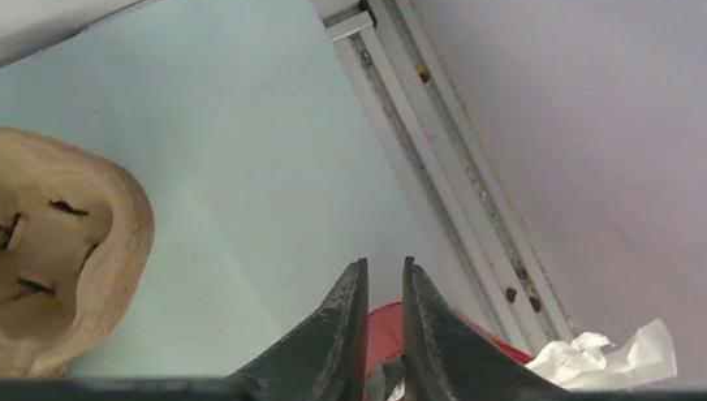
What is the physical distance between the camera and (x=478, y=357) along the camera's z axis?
8.5cm

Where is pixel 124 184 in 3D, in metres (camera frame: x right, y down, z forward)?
(-0.111, -0.008, 0.280)

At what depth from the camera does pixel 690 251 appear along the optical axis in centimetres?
21.0

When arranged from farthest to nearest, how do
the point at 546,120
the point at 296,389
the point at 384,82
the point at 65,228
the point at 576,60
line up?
the point at 384,82
the point at 65,228
the point at 546,120
the point at 576,60
the point at 296,389

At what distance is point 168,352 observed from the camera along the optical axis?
34.2 centimetres

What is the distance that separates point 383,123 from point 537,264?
5.55 inches

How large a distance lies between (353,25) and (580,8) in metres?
0.194

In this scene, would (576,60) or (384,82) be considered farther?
(384,82)

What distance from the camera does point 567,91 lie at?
246 mm

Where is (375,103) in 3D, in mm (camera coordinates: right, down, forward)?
(15, -64, 371)

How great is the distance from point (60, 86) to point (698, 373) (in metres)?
0.381

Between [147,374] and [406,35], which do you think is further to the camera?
[406,35]

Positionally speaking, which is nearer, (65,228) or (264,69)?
(65,228)

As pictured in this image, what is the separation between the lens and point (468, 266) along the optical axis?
1.244 ft

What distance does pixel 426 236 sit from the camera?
0.356 meters

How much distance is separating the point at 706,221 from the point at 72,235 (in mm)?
304

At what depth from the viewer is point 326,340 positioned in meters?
0.093

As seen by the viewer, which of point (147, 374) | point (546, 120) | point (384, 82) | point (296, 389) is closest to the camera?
point (296, 389)

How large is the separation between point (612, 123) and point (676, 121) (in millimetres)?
38

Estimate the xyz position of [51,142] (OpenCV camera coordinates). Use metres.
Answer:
(-0.144, -0.028, 0.278)

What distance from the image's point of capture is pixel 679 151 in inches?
7.50

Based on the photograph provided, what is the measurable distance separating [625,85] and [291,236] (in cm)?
21.3

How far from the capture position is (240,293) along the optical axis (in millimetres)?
346
